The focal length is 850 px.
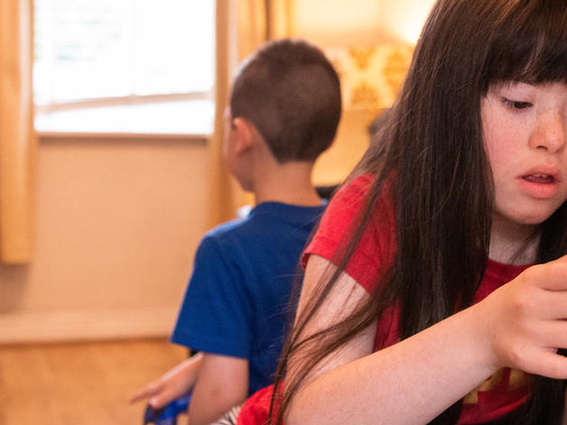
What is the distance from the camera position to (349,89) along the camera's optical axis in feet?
10.8

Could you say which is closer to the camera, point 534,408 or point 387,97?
point 534,408

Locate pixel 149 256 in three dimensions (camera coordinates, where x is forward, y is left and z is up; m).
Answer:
(3.82, 0.60, -0.20)

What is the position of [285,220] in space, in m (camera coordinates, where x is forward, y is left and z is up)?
(1.34, 0.00, -0.01)

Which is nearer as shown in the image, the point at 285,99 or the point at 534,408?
the point at 534,408

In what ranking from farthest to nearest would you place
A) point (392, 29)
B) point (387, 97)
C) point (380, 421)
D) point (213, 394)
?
point (392, 29), point (387, 97), point (213, 394), point (380, 421)

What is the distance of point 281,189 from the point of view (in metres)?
1.46

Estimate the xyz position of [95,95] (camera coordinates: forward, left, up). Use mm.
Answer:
(3762, 836, 522)

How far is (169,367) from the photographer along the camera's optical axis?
3.34 meters

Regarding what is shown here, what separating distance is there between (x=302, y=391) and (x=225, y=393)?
1.81 feet

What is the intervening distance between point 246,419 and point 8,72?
2.69 meters

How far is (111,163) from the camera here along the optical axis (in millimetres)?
3704

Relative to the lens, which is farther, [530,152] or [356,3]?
[356,3]

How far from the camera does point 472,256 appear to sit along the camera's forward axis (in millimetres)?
785

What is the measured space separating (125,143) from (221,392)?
8.45 ft

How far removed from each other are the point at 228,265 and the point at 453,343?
2.19 feet

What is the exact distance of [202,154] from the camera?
3.82 meters

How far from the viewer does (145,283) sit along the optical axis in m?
3.82

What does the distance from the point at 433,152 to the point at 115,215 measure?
309 centimetres

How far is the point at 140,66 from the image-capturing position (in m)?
3.81

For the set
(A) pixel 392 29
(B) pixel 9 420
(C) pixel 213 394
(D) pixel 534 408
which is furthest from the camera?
(A) pixel 392 29

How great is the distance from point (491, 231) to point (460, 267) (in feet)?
0.24

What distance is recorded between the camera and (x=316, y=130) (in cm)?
146
